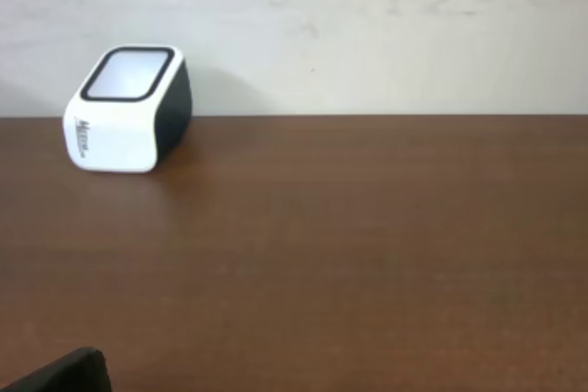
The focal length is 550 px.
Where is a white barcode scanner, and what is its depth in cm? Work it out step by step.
Location: (128, 113)
Edge pixels: (66, 109), (190, 109)
Span in the image = 190 - 66 = 124 px
Physical span ≈ 11.8 cm
Distance = focal length · physical span / span in the image = 550 · 11.8 / 124 = 52.3 cm
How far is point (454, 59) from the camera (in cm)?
61.0
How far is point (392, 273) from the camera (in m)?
0.383
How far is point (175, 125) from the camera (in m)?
0.556
